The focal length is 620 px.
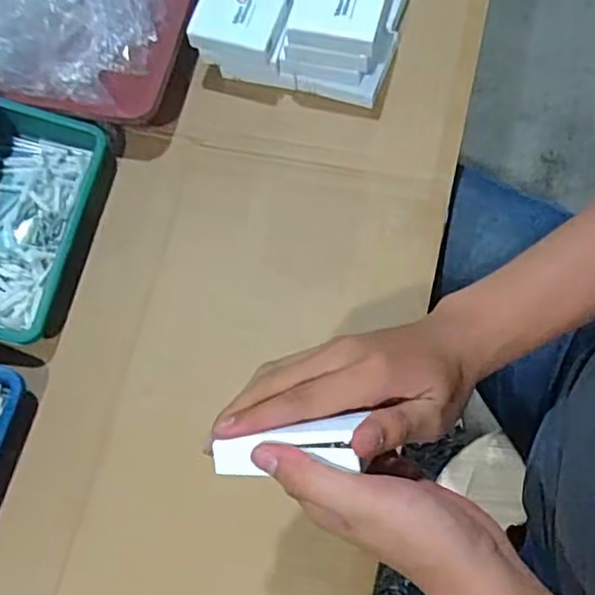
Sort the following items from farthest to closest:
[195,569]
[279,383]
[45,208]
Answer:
[45,208] → [195,569] → [279,383]

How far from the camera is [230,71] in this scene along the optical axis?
68.2cm

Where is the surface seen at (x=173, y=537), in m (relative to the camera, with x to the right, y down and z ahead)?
(-0.121, 0.233, 0.584)

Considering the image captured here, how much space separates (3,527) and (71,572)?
0.250ft

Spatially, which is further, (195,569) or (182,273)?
(182,273)

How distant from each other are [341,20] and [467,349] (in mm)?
379

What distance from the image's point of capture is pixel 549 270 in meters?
0.40

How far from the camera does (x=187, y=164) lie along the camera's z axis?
670mm

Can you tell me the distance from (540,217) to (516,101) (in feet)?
3.35

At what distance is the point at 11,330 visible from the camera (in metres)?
0.59

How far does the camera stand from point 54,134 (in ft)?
2.15

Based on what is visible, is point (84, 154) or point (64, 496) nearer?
point (64, 496)

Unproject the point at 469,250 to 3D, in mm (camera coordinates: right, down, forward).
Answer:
(171, -45, 628)

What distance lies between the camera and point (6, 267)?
61.5cm

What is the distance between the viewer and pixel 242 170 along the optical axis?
0.67 meters

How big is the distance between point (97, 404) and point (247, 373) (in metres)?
0.15

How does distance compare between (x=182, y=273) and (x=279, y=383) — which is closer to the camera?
(x=279, y=383)

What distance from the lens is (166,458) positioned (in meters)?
0.61

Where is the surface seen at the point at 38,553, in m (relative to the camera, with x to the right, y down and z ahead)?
(-0.241, 0.238, 0.559)

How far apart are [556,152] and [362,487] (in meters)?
1.36

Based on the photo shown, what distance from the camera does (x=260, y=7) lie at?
2.133 ft

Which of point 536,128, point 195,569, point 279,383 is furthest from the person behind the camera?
point 536,128

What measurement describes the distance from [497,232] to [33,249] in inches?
18.11
